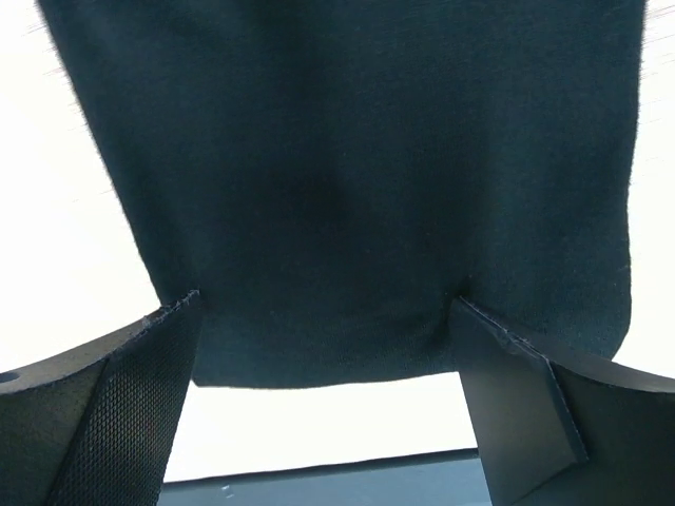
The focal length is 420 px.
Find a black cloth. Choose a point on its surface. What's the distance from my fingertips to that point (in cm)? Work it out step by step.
Where the fingertips would meet: pixel (329, 306), depth ≈ 14.9 cm
Black cloth: pixel (333, 166), depth ≈ 12.9 cm
Ahead = object depth − fingertip depth = 12.9 − 14.9 = -2.0 cm
Right of the fingertips ≈ 0.2 cm
Down from the fingertips ≈ -4.6 cm
Straight-line distance = √(ahead² + right² + down²) = √((-2.0)² + 0.2² + (-4.6)²) = 5.0 cm
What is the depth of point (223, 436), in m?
0.199
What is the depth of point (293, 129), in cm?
12.6
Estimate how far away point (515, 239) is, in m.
0.136
